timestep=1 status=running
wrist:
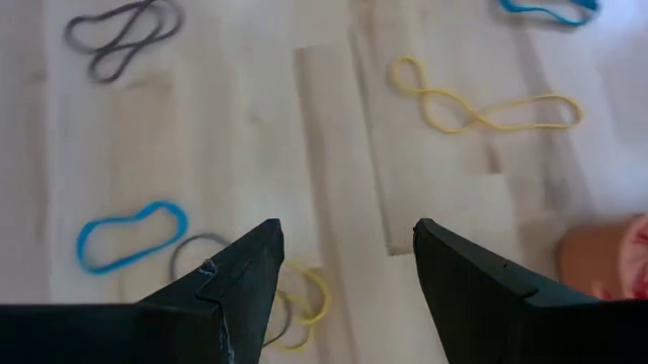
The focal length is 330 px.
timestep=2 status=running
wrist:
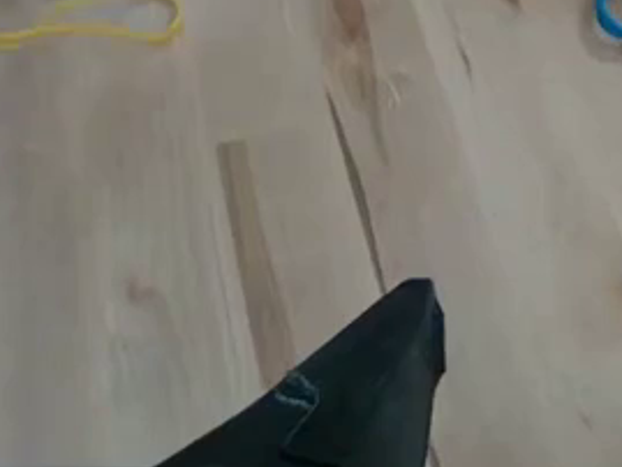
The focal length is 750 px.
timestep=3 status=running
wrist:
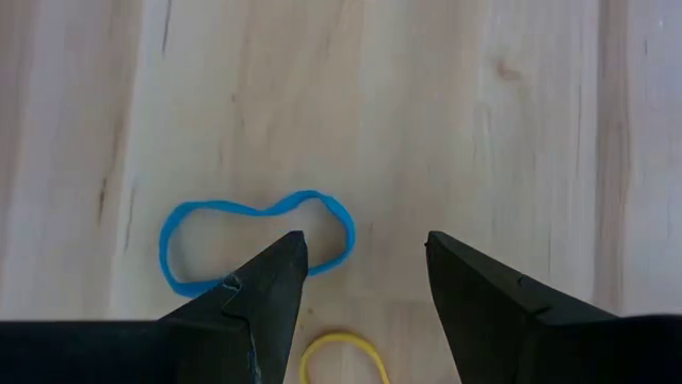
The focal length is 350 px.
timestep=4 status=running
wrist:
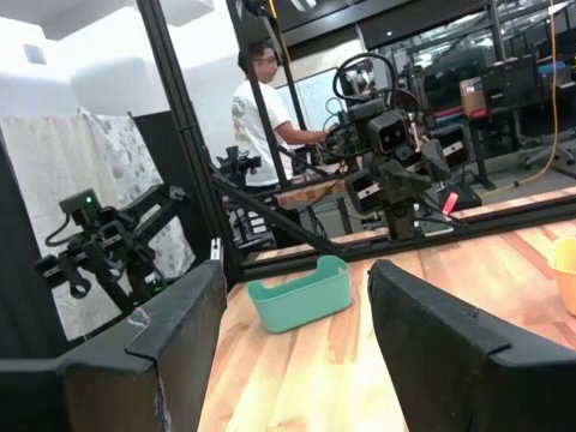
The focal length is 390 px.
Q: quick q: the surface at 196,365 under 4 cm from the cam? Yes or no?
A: No.
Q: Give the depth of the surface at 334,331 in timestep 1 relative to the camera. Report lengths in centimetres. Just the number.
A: 20.9
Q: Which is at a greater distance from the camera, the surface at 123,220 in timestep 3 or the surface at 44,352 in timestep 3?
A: surface at 123,220 in timestep 3
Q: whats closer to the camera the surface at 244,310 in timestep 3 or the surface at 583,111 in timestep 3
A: surface at 244,310 in timestep 3
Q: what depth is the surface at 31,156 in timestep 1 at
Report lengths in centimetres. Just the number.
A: 22.5
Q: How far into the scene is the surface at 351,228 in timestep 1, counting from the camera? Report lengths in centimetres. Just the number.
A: 21.9
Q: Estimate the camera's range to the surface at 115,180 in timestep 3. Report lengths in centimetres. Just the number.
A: 13.5
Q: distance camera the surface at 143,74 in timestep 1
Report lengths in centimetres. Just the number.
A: 23.5
